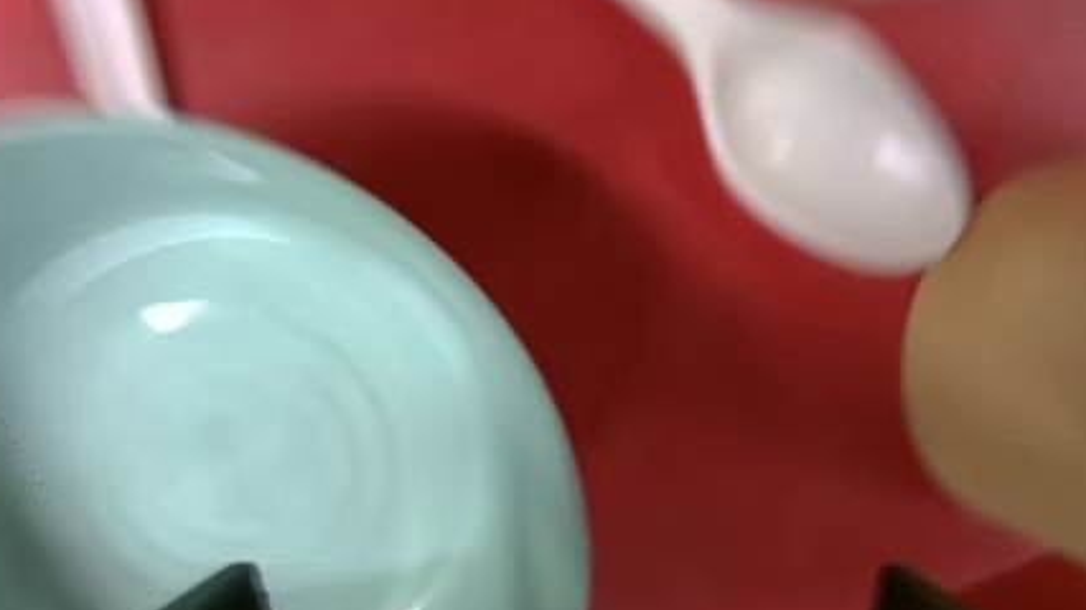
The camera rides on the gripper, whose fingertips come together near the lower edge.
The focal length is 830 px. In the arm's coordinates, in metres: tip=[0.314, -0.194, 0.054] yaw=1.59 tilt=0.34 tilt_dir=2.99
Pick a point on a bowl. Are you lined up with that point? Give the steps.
Bowl: pixel (136, 367)
Where the gripper would land: (551, 453)
Offset right in the image: about -0.072 m
Offset up in the image: about 0.017 m
Image right, in the arm's axes = (cos(yaw), sin(yaw)) = (cos(1.59), sin(1.59)) = (-0.019, 1.000)
Image up, in the arm's axes = (-sin(yaw), cos(yaw)) = (-1.000, -0.019)
Move = offset right * image right + offset up * image up = -0.072 * (-0.019, 1.000) + 0.017 * (-1.000, -0.019) = (-0.016, -0.072) m
New position = tip + move = (0.314, -0.194) + (-0.016, -0.072) = (0.298, -0.266) m
Length of the move = sqrt((-0.016)^2 + (-0.072)^2) = 0.074 m
Lined up (within 0.02 m)? 0.074 >= 0.02, so no
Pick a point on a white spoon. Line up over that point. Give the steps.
White spoon: pixel (832, 148)
Where the gripper would land: (551, 453)
Offset right in the image: about 0.048 m
Offset up in the image: about 0.056 m
Image right, in the arm's axes = (cos(yaw), sin(yaw)) = (cos(1.59), sin(1.59)) = (-0.019, 1.000)
Image up, in the arm's axes = (-sin(yaw), cos(yaw)) = (-1.000, -0.019)
Move = offset right * image right + offset up * image up = 0.048 * (-0.019, 1.000) + 0.056 * (-1.000, -0.019) = (-0.057, 0.047) m
New position = tip + move = (0.314, -0.194) + (-0.057, 0.047) = (0.257, -0.147) m
Length of the move = sqrt((-0.057)^2 + 0.047^2) = 0.074 m
Lined up already (within 0.02 m)? 0.074 >= 0.02, so no
